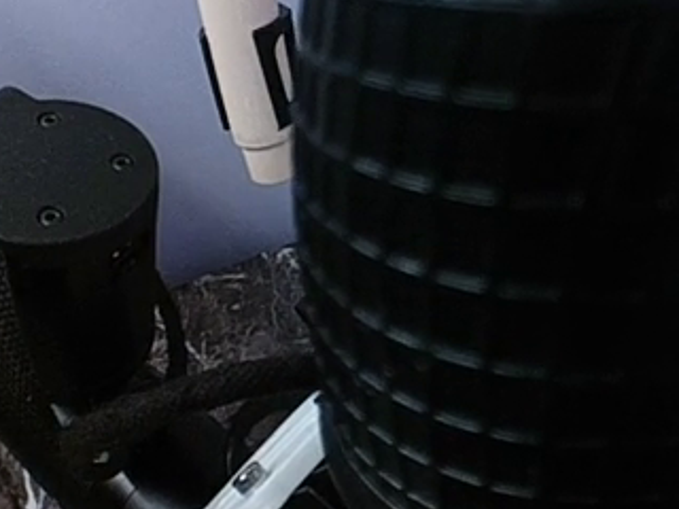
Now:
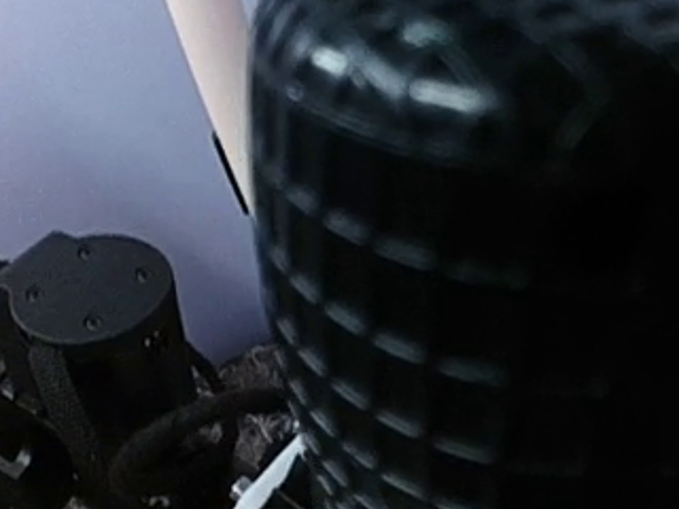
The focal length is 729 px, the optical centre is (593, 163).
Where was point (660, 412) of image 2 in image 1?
on the gripper
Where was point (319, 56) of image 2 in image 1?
moved
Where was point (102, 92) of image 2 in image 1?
out of view
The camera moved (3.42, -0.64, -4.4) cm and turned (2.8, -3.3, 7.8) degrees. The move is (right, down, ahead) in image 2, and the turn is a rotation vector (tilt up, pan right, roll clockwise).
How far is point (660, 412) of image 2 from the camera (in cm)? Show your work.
Same point in image 1: it moves with the camera, so can't triangulate
Estimated depth ≈ 4.7 cm
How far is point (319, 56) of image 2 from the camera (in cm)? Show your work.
Same point in image 1: it moved, so can't triangulate
Estimated depth ≈ 4.4 cm
